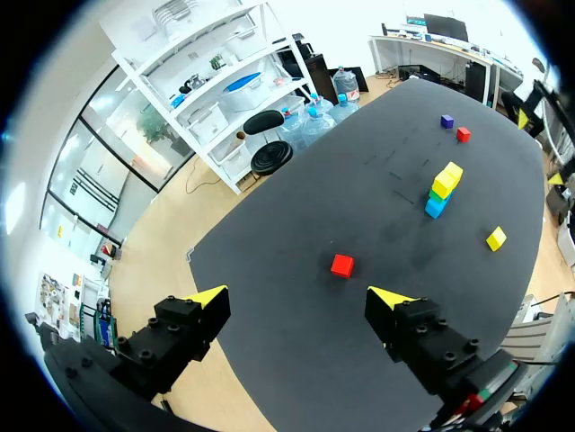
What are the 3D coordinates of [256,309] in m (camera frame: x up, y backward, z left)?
(-0.179, -0.345, 0.080)

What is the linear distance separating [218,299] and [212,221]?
1793 mm

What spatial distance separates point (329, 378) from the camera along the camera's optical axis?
23.2cm

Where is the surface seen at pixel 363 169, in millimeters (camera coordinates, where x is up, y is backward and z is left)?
(118, -414, -157)

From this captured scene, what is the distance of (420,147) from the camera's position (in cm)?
38.3

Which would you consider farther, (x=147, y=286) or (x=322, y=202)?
(x=147, y=286)

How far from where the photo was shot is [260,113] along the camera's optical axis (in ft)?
3.776

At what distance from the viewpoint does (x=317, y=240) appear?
0.373 m

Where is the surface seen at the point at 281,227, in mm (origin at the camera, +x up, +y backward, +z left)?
(-16, -421, 33)

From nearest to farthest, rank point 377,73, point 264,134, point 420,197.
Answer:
point 420,197, point 264,134, point 377,73

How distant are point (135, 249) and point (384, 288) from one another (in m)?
3.369

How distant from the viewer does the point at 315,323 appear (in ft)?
0.964

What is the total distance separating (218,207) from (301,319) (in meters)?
1.696

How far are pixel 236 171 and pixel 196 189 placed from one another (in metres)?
0.908

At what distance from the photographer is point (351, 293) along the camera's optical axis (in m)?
0.298

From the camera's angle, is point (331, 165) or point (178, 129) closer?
point (331, 165)

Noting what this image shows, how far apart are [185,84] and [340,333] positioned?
1629mm

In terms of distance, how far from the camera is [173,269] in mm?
1609

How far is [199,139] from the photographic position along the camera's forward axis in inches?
49.15

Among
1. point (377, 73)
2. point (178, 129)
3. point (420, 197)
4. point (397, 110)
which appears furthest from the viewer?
point (377, 73)

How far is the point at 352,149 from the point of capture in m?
0.459

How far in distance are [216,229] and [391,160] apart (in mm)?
491
